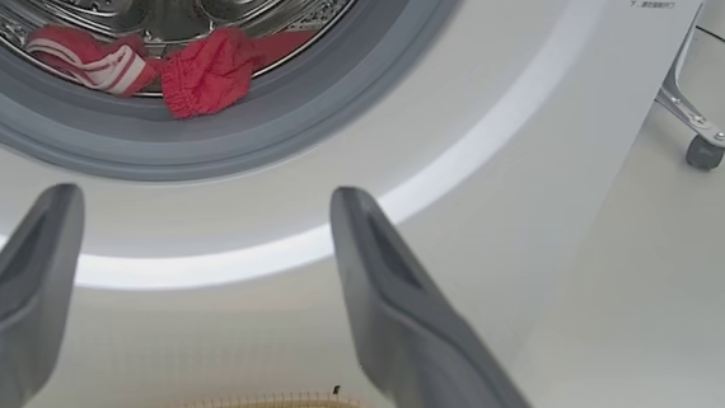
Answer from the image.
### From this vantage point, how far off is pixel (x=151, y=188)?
about 36.0 centimetres

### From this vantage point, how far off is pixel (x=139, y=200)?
about 36.2 centimetres

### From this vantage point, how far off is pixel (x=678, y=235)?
about 92.3 centimetres

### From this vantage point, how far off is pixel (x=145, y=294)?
about 39.2 centimetres

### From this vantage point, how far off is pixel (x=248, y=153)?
about 36.2 centimetres

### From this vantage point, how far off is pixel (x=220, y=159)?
about 36.0 centimetres

